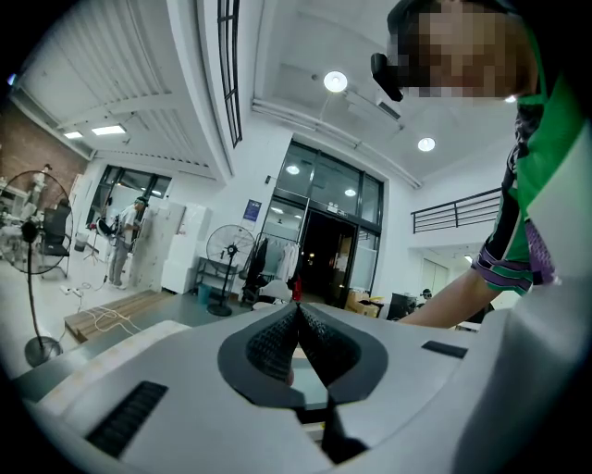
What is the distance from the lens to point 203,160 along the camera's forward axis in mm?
2610

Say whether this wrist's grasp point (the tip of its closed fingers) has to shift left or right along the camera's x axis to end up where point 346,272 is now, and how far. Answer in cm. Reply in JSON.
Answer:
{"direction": "right", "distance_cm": 148.7}

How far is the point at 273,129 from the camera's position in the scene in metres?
3.471

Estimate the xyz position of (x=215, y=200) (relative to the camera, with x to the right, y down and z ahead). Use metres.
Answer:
(-1.842, -0.808, 2.876)

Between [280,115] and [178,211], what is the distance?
362.8 centimetres

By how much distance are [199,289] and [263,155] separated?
3391 mm

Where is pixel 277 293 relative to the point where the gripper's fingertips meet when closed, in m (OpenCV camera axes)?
(-0.305, 0.832, 1.958)

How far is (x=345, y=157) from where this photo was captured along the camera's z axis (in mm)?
4194

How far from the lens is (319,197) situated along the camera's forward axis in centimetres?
406.9

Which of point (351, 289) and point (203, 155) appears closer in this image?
point (203, 155)

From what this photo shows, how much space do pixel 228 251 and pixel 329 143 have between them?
4234 mm

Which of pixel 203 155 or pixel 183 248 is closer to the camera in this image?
pixel 203 155

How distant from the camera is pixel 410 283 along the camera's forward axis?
427.8 cm

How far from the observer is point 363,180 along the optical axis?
4.512m

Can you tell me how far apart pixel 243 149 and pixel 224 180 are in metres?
1.115

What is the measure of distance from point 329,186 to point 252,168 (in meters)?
2.386

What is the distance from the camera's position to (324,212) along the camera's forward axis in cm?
389.2

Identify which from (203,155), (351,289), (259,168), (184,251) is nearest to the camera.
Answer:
(203,155)

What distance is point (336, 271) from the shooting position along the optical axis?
14.506 feet

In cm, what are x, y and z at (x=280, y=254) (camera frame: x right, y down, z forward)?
(-37.5, 44.1, 335.7)

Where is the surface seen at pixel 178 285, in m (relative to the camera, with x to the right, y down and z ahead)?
(-2.180, 0.926, 2.080)

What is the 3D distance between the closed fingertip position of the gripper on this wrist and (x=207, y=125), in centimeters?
233.1

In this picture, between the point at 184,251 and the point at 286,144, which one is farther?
the point at 286,144

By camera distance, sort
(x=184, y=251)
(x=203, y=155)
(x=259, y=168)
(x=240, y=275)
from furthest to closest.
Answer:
(x=259, y=168), (x=240, y=275), (x=184, y=251), (x=203, y=155)

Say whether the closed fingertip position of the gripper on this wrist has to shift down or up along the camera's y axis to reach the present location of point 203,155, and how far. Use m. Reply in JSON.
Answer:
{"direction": "up", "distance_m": 1.411}

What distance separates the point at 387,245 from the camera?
4106 mm

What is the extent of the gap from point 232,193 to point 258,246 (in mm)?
1366
